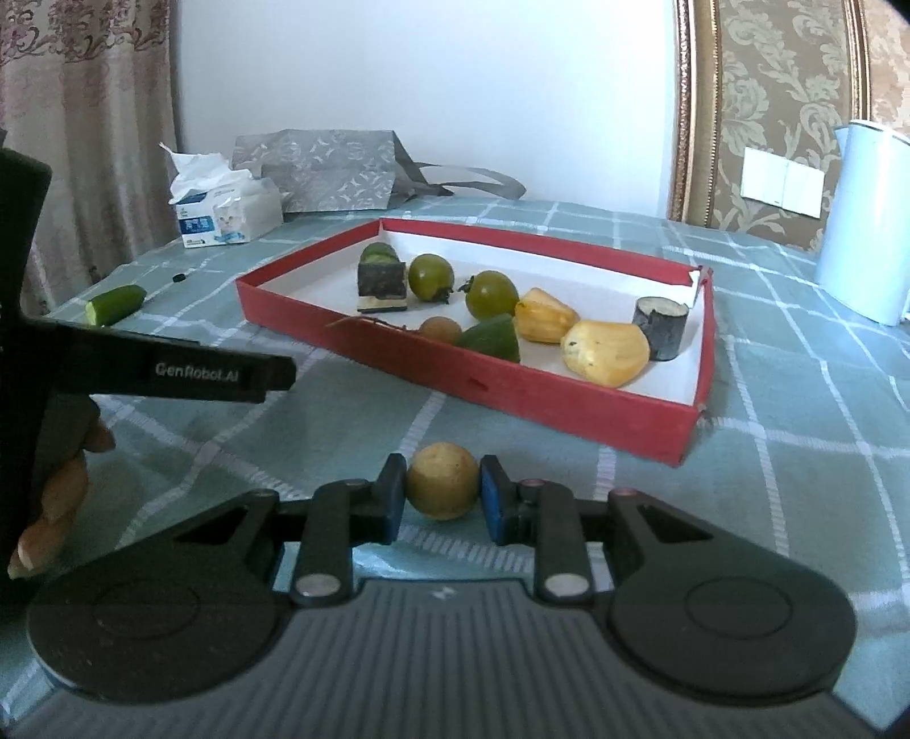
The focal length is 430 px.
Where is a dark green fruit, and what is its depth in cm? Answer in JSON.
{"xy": [431, 278], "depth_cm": 29.9}
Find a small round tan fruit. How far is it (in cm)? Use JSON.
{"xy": [443, 473], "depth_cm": 12.5}
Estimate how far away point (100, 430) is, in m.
0.14
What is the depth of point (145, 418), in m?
0.21
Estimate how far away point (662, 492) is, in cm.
16.0
